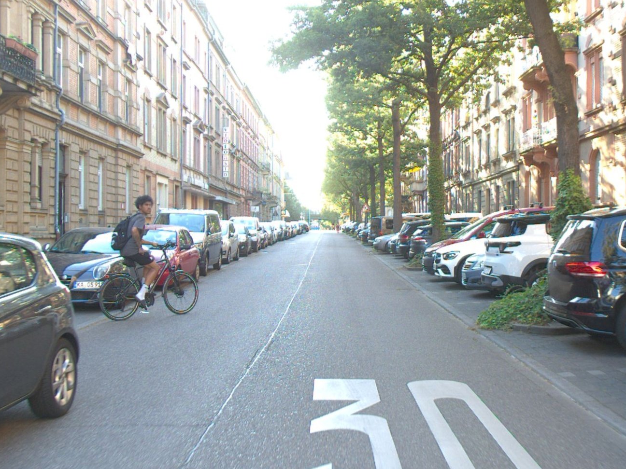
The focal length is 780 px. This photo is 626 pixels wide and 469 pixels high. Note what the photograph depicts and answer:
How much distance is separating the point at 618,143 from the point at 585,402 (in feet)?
76.2

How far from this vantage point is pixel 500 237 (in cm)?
1368

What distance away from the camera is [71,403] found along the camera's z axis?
641cm

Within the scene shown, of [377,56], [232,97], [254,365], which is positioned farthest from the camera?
[232,97]

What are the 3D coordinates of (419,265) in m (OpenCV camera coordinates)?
(3.60, 1.00, 26.10)

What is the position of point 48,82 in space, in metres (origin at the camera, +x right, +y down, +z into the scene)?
(-8.61, -4.74, 26.00)

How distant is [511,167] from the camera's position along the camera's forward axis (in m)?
43.6

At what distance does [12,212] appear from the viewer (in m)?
23.5

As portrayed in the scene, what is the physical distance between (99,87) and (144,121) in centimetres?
772

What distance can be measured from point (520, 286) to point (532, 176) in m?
28.6

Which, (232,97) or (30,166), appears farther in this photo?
(232,97)

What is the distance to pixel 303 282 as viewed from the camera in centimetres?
2109

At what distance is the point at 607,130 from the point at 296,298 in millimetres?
17713

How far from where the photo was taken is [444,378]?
7820 millimetres

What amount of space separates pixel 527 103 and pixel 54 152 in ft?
81.5

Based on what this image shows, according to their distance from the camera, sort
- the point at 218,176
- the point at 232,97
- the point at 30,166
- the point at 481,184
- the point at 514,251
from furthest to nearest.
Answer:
1. the point at 232,97
2. the point at 218,176
3. the point at 481,184
4. the point at 30,166
5. the point at 514,251

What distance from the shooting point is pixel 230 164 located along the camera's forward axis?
245ft

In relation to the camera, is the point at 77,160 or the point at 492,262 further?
the point at 77,160

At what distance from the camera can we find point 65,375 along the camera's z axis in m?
6.45

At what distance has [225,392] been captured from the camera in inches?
284

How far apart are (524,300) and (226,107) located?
2437 inches

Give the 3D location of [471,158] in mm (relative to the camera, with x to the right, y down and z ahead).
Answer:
(11758, -5349, 57047)

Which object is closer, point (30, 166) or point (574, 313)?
point (574, 313)
